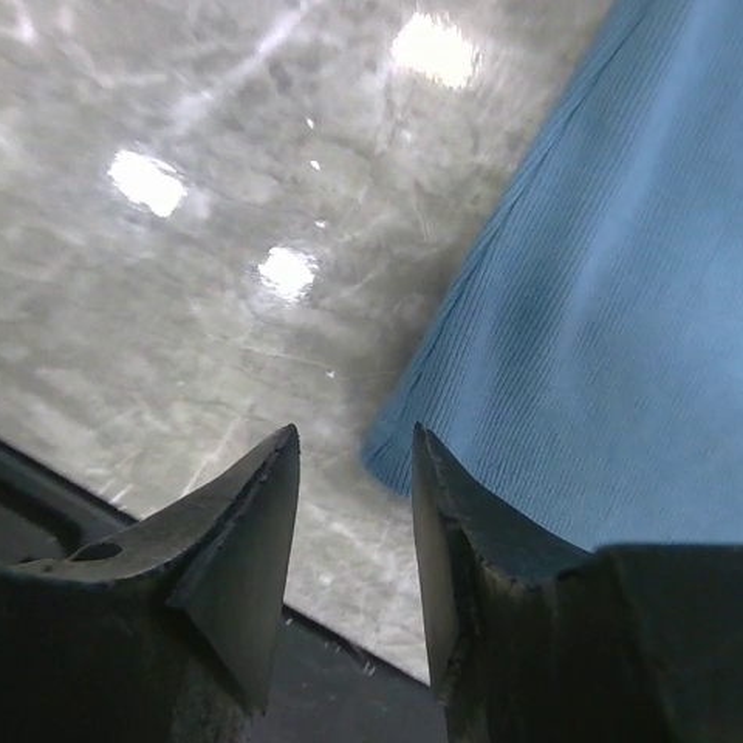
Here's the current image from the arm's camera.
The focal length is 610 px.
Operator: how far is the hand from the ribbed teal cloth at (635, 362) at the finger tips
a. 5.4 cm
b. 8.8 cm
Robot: b
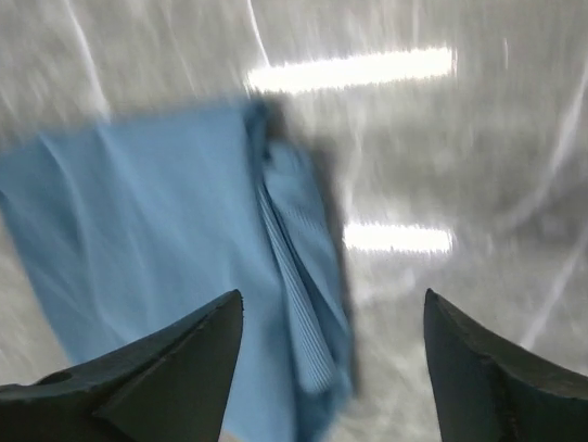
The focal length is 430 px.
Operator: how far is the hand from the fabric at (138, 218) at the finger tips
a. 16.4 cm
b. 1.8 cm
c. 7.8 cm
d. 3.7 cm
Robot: a
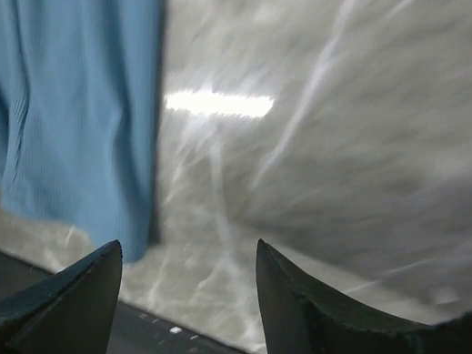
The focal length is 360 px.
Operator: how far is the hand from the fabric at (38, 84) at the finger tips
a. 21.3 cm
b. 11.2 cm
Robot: b
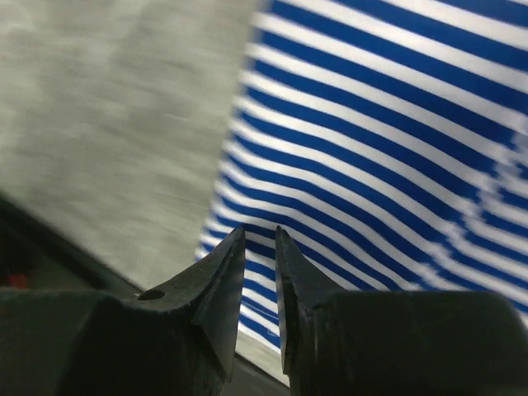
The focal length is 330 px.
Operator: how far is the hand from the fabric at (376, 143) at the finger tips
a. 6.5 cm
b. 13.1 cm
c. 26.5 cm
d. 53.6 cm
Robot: a
